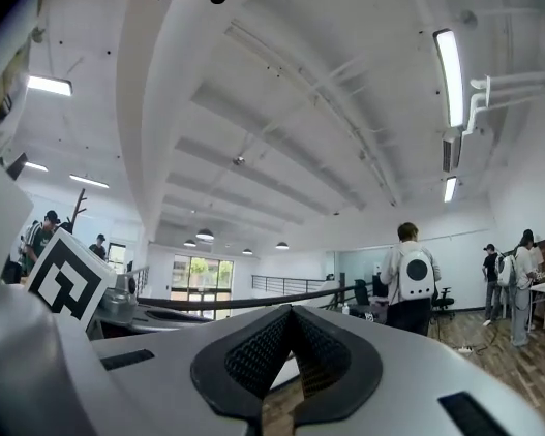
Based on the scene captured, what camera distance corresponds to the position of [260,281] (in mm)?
6022

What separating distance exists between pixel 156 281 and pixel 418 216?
981.6cm

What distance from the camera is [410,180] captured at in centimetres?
299.0

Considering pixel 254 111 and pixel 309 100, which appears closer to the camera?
pixel 309 100

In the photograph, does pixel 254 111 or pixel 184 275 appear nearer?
pixel 254 111

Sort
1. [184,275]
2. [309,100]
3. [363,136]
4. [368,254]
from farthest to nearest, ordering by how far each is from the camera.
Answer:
[184,275]
[368,254]
[363,136]
[309,100]

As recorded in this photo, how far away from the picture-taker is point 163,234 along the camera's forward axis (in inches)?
236.43

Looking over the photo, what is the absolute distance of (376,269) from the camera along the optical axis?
14.089ft

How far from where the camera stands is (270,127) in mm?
2315

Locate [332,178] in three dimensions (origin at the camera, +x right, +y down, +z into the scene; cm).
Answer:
(148.1, -101.8, 367.8)

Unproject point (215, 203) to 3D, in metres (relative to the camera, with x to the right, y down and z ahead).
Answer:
(-1.897, -0.507, 5.142)

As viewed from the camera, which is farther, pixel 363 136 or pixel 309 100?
pixel 363 136

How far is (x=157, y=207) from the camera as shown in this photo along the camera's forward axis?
479.1 centimetres

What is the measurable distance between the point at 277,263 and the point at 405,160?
5443 mm

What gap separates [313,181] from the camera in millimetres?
3923

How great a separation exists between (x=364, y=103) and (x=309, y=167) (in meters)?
1.673

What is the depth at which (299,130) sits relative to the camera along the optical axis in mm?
2478

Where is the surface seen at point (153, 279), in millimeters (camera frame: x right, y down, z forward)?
(-5052, 2452, 5545)

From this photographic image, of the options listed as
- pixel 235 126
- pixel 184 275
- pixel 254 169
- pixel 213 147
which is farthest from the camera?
pixel 184 275

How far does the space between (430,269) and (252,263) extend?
20.061 ft

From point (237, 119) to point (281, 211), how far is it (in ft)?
12.371

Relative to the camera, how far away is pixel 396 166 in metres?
2.729

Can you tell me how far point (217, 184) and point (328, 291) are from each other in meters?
3.656
